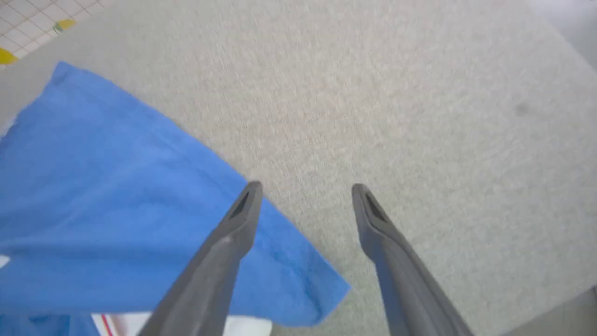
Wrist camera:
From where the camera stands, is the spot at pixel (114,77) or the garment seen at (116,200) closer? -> garment seen at (116,200)
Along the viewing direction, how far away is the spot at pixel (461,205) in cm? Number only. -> 14.5
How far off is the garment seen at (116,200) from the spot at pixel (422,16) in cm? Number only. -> 28.9
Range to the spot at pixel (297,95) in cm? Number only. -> 17.9
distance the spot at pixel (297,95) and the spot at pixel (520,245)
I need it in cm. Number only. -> 17.8
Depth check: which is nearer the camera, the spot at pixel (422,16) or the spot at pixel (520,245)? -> spot at pixel (520,245)
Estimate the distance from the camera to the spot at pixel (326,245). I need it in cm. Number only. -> 14.9
